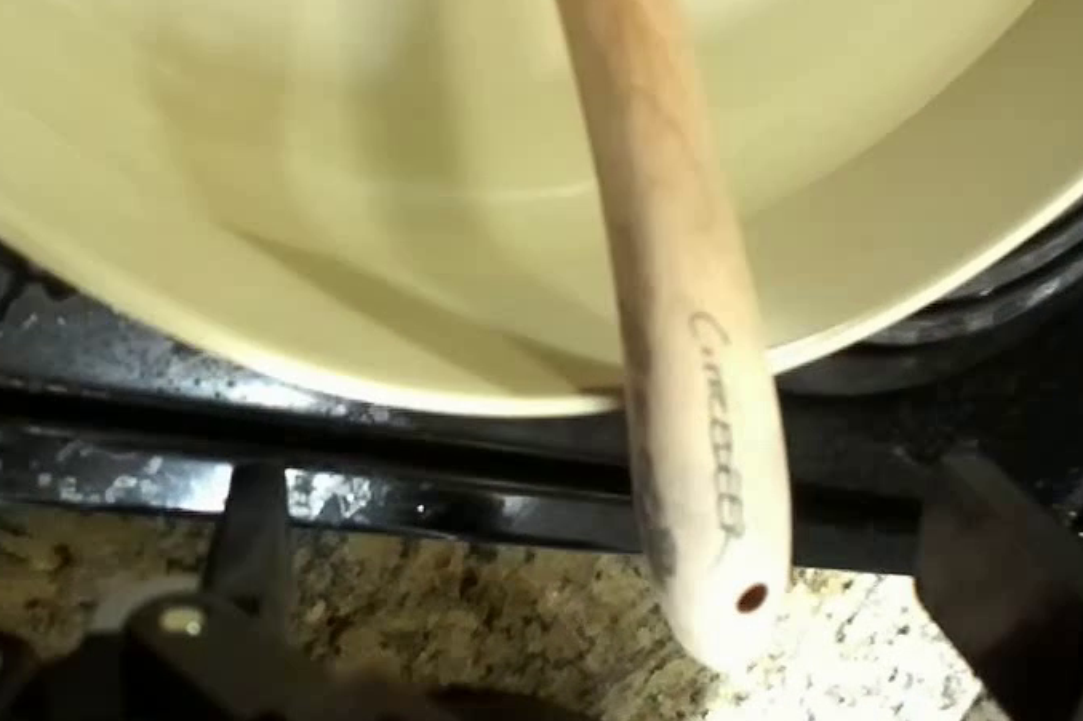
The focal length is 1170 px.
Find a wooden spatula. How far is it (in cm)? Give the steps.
Position in the image: (651, 163)
Edge pixels: (608, 242), (735, 216)
Apparent span = √((735 − 608)² + (242 − 216)²) = 130 px
Actual span ≈ 1.7 cm
Depth = focal length × actual span ÷ apparent span = 1170 × 1.7 ÷ 130 = 15.3 cm
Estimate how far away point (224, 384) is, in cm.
22.9
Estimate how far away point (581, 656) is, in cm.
40.3
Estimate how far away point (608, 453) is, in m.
0.28
